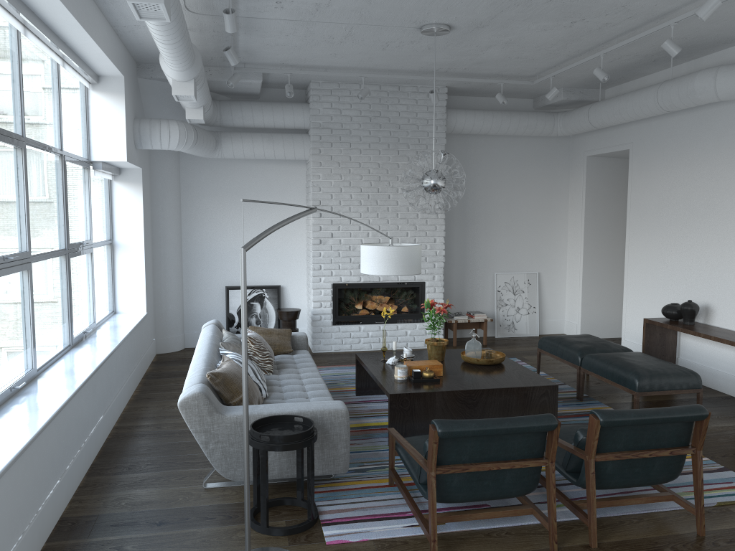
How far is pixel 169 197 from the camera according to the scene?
7567mm

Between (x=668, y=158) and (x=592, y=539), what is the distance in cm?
485

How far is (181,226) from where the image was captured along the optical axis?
783cm

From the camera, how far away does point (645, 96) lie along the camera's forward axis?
6433 millimetres

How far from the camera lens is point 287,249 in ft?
26.6

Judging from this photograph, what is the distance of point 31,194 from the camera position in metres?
23.7

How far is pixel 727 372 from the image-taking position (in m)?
6.00

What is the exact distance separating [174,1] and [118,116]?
282cm

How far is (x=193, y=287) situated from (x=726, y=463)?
235 inches

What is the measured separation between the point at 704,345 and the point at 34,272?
24.2 meters

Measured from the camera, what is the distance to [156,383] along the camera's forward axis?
6308 mm

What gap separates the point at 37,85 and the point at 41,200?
474 centimetres

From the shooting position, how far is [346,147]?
755 cm

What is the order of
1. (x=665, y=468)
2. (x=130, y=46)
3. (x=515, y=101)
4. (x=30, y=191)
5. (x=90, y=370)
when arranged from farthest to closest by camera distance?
(x=30, y=191)
(x=515, y=101)
(x=130, y=46)
(x=90, y=370)
(x=665, y=468)

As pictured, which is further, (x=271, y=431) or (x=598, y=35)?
(x=598, y=35)

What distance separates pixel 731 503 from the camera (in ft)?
12.2

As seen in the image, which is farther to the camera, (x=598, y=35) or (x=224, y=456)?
(x=598, y=35)

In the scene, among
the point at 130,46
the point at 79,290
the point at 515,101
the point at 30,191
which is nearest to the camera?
the point at 130,46

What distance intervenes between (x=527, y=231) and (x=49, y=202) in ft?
70.4

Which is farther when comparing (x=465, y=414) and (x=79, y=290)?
(x=79, y=290)

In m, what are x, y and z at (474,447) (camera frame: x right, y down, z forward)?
(0.53, 0.84, 3.13)

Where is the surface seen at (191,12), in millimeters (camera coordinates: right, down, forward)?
(-1355, -2022, 4893)

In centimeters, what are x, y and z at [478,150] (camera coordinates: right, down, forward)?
(148, -167, 848)
